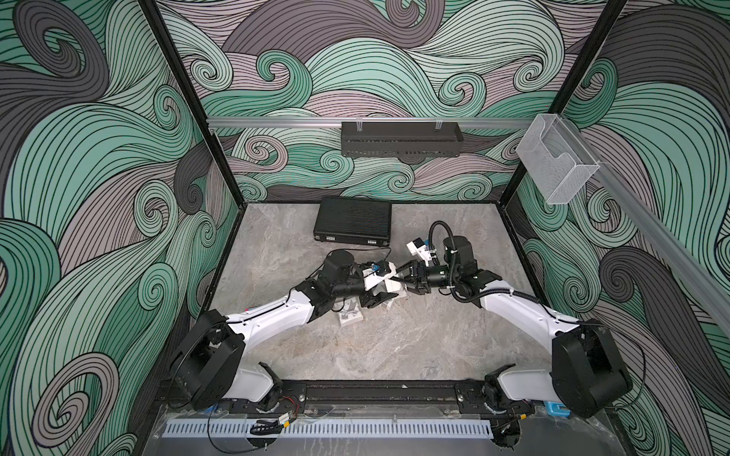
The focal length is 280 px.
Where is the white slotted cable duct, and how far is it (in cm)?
(324, 429), 70.8 cm
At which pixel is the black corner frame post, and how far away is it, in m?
(238, 199), 1.237 m
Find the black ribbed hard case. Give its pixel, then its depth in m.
(357, 220), 1.167 m
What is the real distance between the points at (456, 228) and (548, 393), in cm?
70.3
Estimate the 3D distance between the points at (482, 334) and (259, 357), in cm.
68.7
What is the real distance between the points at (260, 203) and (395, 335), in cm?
82.0
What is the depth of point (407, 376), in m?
0.788
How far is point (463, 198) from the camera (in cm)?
127.7
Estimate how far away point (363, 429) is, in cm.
70.8
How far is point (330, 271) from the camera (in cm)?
62.9
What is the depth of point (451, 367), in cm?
80.5
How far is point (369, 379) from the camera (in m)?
0.785
